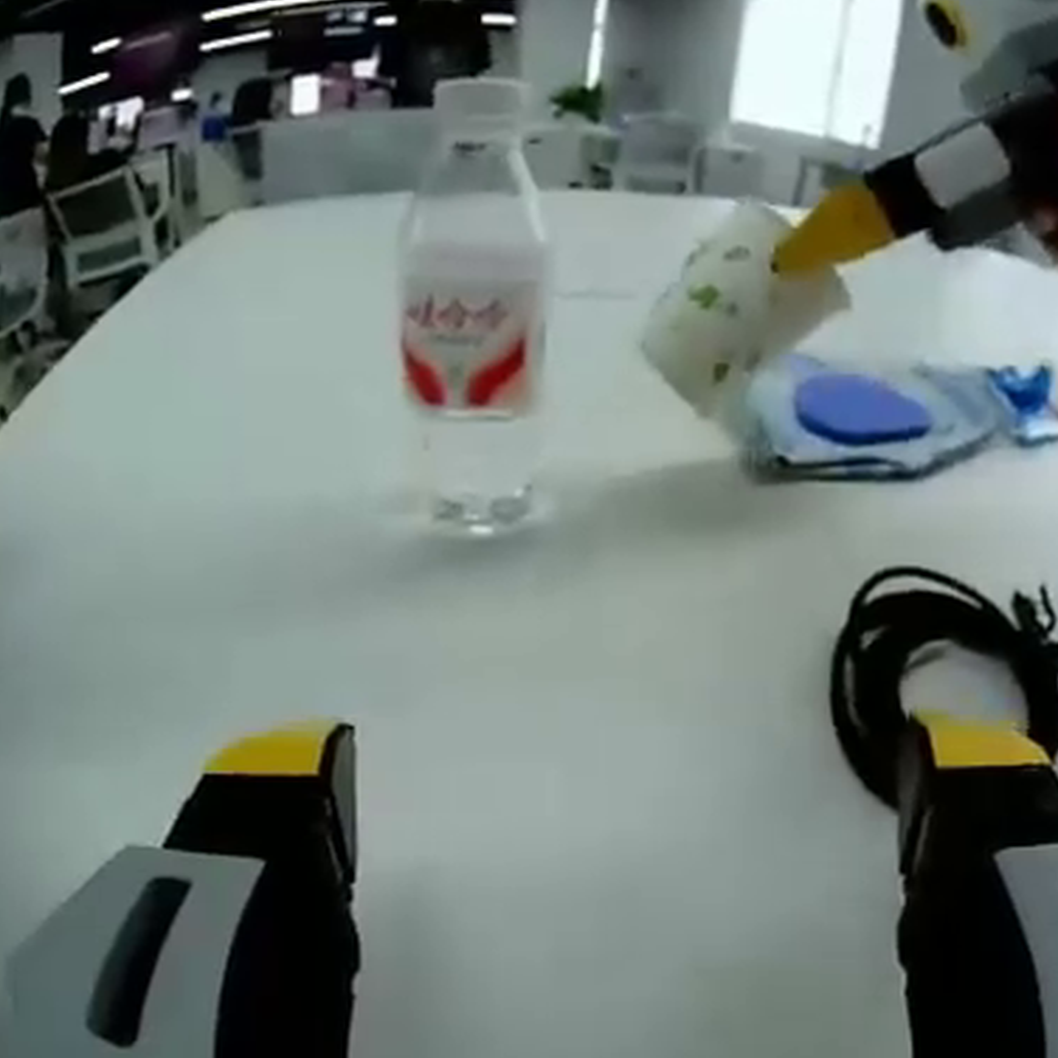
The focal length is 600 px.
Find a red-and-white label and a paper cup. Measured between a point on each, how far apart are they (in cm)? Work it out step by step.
Red-and-white label: pixel (471, 336), depth ≈ 19.3 cm
Paper cup: pixel (727, 316), depth ≈ 22.7 cm
Difference in the image plane ≈ 9.4 cm
Depth difference = 22.7 - 19.3 = 3.4 cm
Distance = √(difference in the image plane² + depth difference²) = √(9.4² + 3.4²) = 10.0 cm
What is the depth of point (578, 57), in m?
4.601
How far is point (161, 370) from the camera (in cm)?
34.9
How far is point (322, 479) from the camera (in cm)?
27.0
